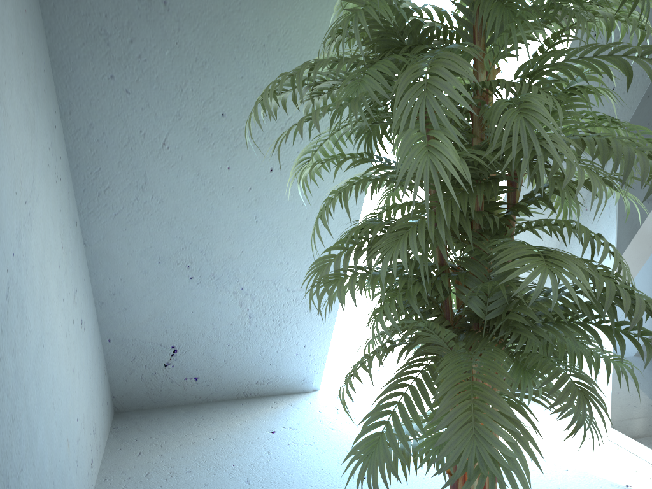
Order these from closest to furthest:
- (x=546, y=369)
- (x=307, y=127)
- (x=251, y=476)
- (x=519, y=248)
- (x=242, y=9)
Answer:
(x=519, y=248) → (x=546, y=369) → (x=242, y=9) → (x=307, y=127) → (x=251, y=476)

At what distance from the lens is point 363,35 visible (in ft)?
4.57

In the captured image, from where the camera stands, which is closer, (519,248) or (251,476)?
(519,248)

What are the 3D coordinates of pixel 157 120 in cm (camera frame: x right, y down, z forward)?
(-57, -42, 193)

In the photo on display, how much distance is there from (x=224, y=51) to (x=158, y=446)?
1.78 metres

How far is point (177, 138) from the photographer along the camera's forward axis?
6.53 ft

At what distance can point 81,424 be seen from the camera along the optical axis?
2.00 meters

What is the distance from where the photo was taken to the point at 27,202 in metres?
1.38

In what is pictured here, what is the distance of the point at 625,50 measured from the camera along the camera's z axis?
84.8 inches

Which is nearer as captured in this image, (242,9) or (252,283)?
(242,9)

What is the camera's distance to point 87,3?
1635 mm

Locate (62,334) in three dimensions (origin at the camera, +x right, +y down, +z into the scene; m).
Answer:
(-0.81, 0.28, 1.73)

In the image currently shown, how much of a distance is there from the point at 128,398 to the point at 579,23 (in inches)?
105

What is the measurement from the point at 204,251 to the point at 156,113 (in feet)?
2.16

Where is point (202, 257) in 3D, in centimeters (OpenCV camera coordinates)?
(-52, 6, 239)

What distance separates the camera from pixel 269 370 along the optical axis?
9.95 feet

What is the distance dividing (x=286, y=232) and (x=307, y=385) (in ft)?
3.82

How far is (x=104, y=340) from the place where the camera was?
260 cm

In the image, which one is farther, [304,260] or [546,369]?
[304,260]

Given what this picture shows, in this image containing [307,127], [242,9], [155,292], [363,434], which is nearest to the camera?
[363,434]

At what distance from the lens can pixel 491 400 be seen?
98 cm

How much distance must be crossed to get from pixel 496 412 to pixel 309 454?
66.2 inches

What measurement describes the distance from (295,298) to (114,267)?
83 centimetres
